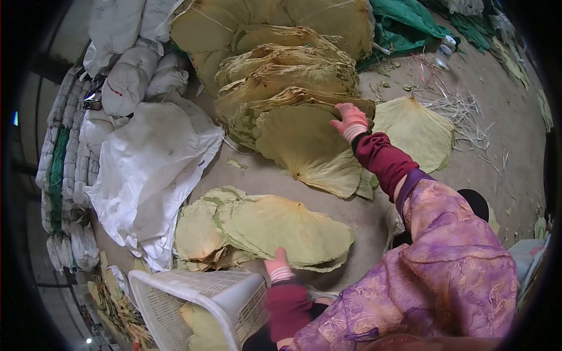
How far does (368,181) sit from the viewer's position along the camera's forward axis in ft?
2.020

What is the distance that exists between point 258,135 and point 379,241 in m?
0.613

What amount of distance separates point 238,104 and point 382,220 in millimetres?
686

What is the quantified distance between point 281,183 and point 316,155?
0.625ft

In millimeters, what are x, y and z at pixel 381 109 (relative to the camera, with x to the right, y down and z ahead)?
(400, -266, 636)

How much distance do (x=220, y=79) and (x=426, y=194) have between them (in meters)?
0.782

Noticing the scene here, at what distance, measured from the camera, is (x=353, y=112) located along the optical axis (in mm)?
469

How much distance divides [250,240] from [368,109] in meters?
0.556

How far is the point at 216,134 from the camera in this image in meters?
0.833

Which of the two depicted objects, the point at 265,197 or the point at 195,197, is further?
the point at 195,197

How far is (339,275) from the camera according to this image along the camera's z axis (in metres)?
0.602

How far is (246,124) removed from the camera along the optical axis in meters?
0.623

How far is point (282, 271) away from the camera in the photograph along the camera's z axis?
404 millimetres

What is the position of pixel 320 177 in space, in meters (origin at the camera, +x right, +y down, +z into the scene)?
(0.135, 0.016, 0.680)

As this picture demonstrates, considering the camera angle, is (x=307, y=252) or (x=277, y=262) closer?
(x=277, y=262)

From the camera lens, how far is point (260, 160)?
30.08 inches

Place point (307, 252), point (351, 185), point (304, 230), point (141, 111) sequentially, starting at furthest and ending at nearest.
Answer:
point (141, 111) → point (351, 185) → point (304, 230) → point (307, 252)

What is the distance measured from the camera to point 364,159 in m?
0.406

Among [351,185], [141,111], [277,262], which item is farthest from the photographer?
[141,111]

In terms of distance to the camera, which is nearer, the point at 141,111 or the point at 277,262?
the point at 277,262

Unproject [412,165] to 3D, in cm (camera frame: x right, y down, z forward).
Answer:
(26.3, -1.7, 30.3)

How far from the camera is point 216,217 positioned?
58.7 centimetres

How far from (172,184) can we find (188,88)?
62.0cm
